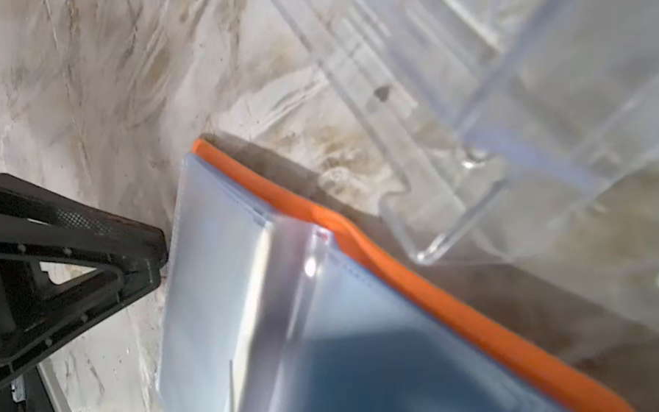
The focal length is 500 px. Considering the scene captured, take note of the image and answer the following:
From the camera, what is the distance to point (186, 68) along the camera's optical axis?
0.592 feet

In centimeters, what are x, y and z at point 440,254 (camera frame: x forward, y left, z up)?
(11.1, -2.2, -1.0)

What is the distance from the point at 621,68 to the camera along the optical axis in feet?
0.289

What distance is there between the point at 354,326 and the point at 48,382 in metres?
0.355

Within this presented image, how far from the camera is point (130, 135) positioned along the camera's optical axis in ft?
0.722

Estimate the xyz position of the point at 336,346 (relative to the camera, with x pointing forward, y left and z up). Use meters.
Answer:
(0.114, -0.001, -0.030)

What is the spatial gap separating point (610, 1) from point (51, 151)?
0.326 metres

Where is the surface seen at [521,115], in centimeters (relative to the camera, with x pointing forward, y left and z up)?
(9.8, -3.3, 1.5)

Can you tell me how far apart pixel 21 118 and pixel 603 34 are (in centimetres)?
41.1

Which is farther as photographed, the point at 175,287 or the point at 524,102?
the point at 175,287

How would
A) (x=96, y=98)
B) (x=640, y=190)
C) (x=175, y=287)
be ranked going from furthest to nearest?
1. (x=96, y=98)
2. (x=175, y=287)
3. (x=640, y=190)

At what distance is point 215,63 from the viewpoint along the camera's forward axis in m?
0.167

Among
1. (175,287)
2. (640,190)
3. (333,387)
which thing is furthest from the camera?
(175,287)

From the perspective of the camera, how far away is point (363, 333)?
0.109 m

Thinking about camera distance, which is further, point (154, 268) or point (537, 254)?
point (154, 268)

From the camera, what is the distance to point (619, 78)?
0.088m

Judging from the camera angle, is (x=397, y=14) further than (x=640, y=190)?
Yes

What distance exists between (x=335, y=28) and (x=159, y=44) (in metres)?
0.098

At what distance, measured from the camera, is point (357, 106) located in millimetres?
125

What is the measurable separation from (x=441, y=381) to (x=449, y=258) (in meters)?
0.025

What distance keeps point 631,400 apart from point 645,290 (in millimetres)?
17

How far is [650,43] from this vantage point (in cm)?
8.6

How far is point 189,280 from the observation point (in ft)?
0.528
